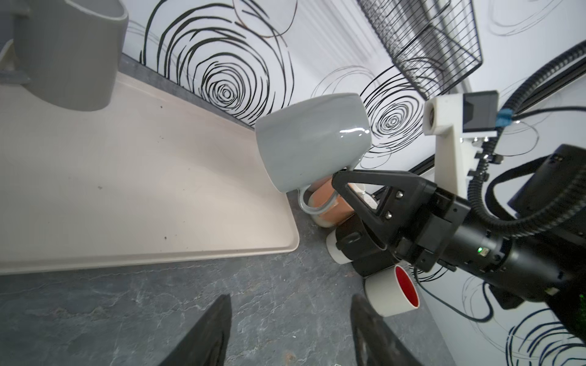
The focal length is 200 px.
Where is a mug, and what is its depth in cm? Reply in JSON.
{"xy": [314, 139], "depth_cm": 18.5}
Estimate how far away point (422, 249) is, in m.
0.169
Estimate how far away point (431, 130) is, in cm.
18.8
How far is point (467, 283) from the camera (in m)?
0.655
